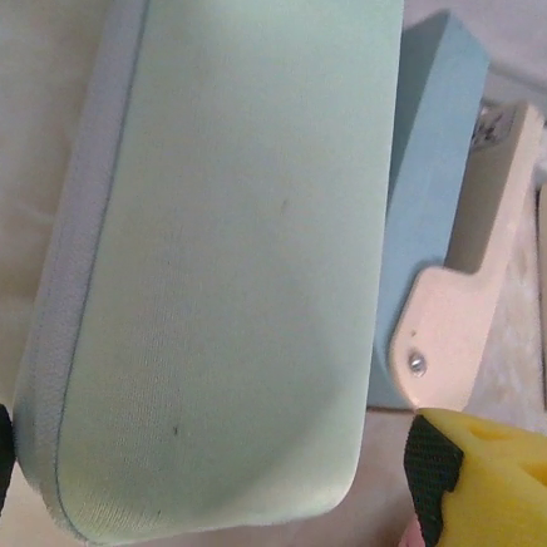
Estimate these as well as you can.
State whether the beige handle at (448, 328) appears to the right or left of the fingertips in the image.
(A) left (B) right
B
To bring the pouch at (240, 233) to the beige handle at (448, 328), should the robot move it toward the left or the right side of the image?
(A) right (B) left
A
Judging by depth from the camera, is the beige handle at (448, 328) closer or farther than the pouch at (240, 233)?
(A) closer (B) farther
B
